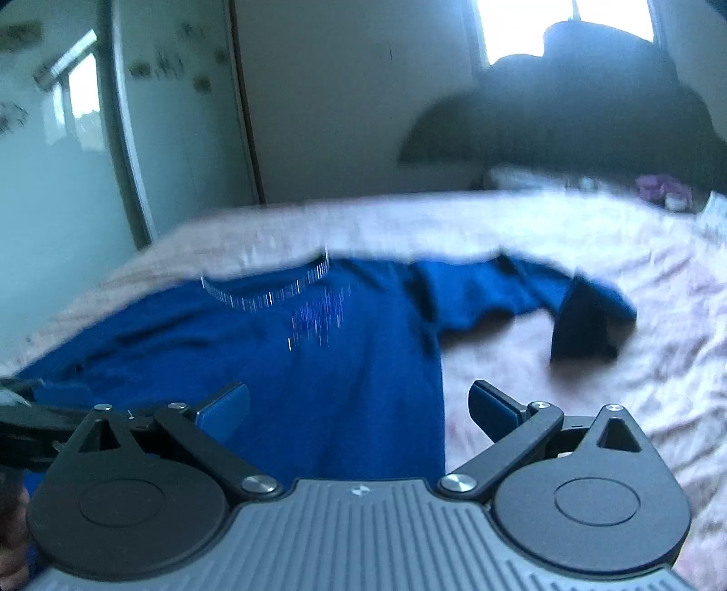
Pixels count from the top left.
Next: the pink sheet at column 591, row 400 or the sweater at column 318, row 364, which is closer to the camera?
It looks like the pink sheet is nearer.
For this image, determine the depth of the surface at column 395, row 12. (Unit: millimetres)
The camera is 1082 millimetres from the surface at column 395, row 12.
Which of the surface at column 396, row 323 or the surface at column 244, row 87 is the shorter distance from the camera?
The surface at column 396, row 323 is nearer.
Please tell me the depth of the surface at column 316, row 375 as seen from the camera. (Unit: millimetres)
I'd estimate 256 millimetres.
